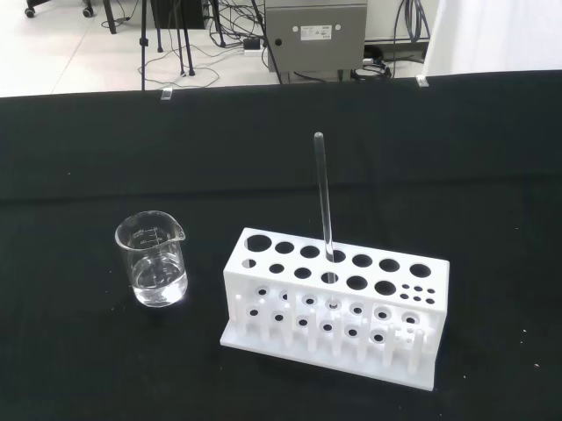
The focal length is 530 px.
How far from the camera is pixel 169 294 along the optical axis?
631mm

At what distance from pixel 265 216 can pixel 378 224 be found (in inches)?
6.23

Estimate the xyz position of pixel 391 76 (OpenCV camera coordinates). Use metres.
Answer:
(0.533, -0.670, 2.671)

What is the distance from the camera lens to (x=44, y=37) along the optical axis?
312.0cm

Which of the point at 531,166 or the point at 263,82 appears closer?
the point at 531,166

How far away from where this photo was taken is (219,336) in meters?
0.606

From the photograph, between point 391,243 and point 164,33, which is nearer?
point 391,243

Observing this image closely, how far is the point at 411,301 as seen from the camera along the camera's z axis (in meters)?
0.526

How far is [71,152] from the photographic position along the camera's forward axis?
89.8 centimetres

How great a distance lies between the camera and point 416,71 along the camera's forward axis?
2703 millimetres

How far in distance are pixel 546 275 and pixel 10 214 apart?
72.8 cm

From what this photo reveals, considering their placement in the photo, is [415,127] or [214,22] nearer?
[415,127]

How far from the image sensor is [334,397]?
0.546 meters

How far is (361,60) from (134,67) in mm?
1171

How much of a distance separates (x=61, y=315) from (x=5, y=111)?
54.4 cm

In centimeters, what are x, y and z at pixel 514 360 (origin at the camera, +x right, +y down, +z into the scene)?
(24.5, 15.8, 57.5)

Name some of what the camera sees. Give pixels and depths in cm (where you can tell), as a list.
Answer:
- white test tube rack [338,306]: 55.9 cm
- glass rod [323,197]
- small clear beaker [153,258]
- black cloth [71,367]: 58.1 cm

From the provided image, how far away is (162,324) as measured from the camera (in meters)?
0.622
